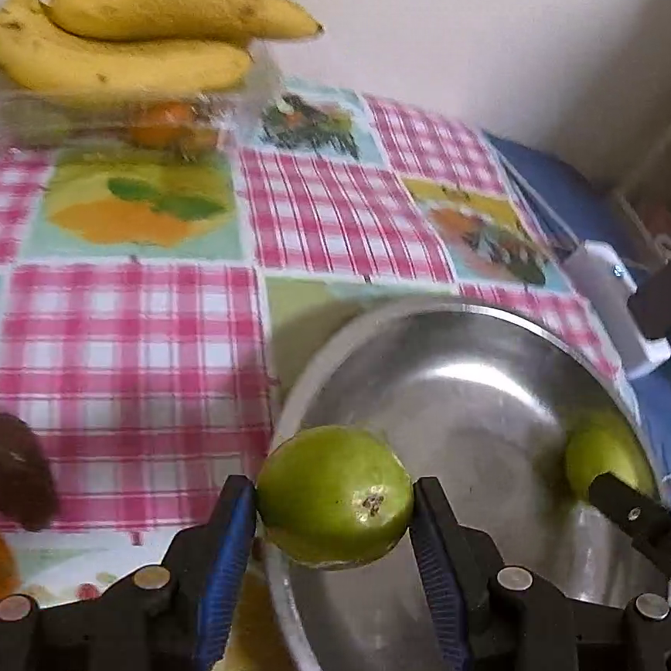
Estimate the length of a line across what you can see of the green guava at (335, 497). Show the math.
Real size ≈ 3.4 cm
Endpoints: (327, 426), (343, 567)
Size in pixels = √((343 − 327)² + (567 − 426)²) = 142 px
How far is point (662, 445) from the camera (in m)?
0.287
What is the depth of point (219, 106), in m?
0.244
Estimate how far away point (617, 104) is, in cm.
44.2
